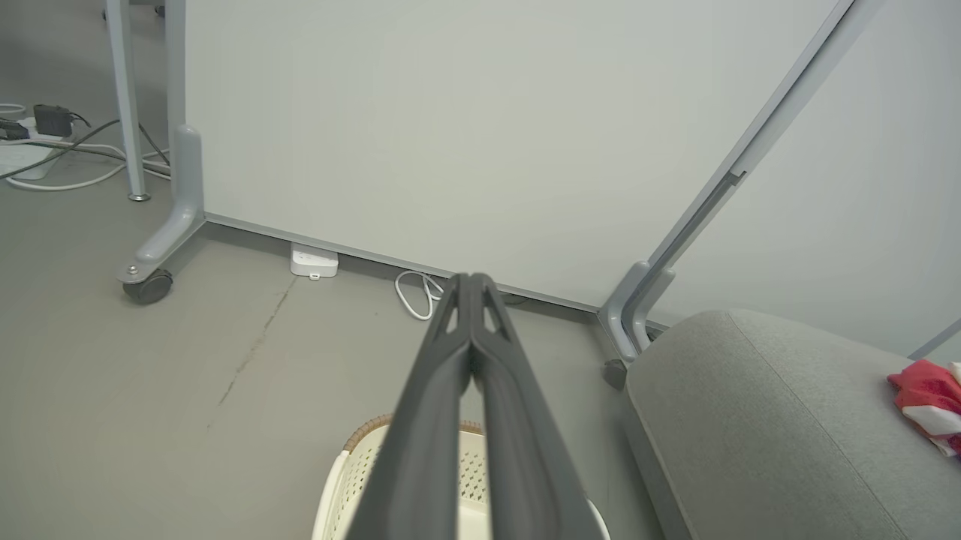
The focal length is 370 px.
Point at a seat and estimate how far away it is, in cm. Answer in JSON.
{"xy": [751, 420], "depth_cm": 45.9}
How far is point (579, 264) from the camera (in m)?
0.850
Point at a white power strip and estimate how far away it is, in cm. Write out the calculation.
Position in the image: (314, 263)
Edge pixels: (290, 258), (337, 269)
Apparent size = sqrt((337 - 290)^2 + (269 - 258)^2) = 48 px
Actual size ≈ 9.5 cm
Distance = focal length * actual size / apparent size = 370 * 9.5 / 48 = 73.2 cm
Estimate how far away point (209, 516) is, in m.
0.411
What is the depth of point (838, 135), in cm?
70.2
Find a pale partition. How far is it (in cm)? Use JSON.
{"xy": [450, 135], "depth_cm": 65.3}
